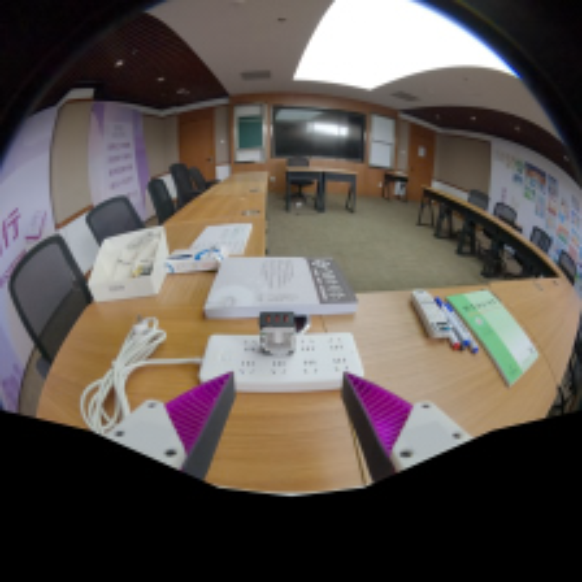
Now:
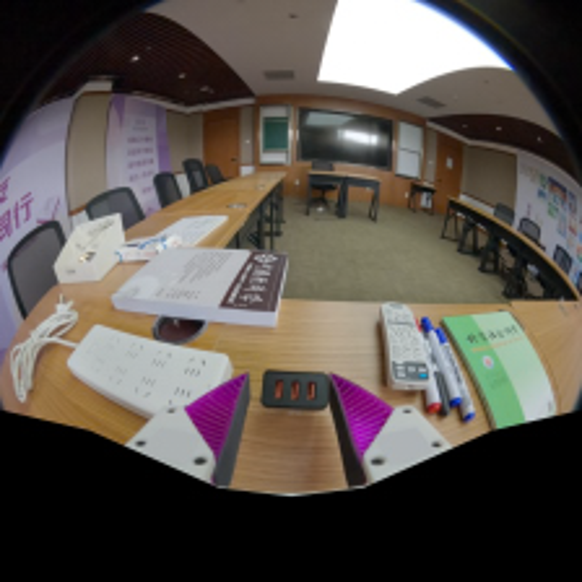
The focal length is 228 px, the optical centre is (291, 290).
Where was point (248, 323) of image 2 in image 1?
[338, 312]
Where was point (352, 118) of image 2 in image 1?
[323, 112]
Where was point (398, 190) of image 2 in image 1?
[372, 181]
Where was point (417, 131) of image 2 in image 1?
[389, 123]
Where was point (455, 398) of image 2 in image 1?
[465, 340]
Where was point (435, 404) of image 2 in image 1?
[456, 343]
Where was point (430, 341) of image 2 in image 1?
[443, 311]
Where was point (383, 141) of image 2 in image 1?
[355, 133]
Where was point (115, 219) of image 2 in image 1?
[159, 232]
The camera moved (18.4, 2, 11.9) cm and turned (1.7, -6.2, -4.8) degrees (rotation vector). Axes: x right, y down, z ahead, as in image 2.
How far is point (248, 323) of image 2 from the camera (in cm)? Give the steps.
Match in image 1: (338, 312)
Lens distortion: small
Corrected for the turn = (338, 312) rotated by (-1.7, 6.2, 4.8) degrees = (362, 325)
Parallax in x = 362 - 248 = 114 px
Pixels from centre = 362 - 291 = 71 px
Depth = (focal length * move right - pixels from centre * move ahead) / parallax = (228 * 18.4 - 71 * 11.9) / 114 = (4195.2 - 844.9) / 114 = 3350.3 / 114 = 29.4 cm
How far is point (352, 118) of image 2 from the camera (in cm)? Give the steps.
Match in image 1: (323, 112)
Lens distortion: too large to triangulate
Depth by eye ~ 396.1 cm
